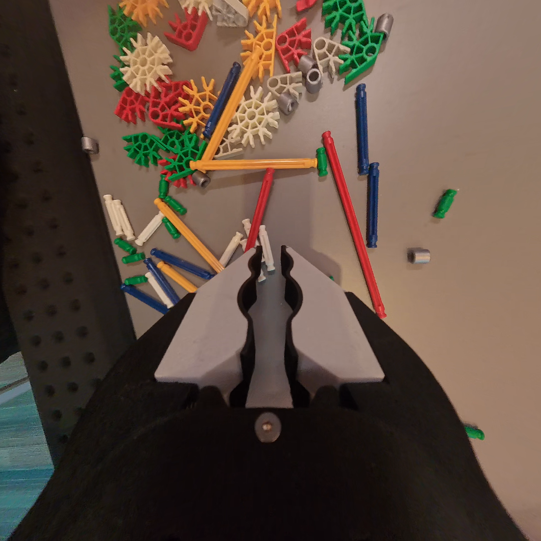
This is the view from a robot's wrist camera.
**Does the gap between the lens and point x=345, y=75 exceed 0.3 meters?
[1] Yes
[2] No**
2

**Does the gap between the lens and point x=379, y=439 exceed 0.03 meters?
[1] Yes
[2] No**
1

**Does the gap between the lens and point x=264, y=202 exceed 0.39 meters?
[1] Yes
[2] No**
2

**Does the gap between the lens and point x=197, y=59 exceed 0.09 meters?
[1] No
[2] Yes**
2

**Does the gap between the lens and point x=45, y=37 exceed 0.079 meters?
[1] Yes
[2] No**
1

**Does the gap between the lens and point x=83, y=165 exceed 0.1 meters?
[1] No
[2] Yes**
2

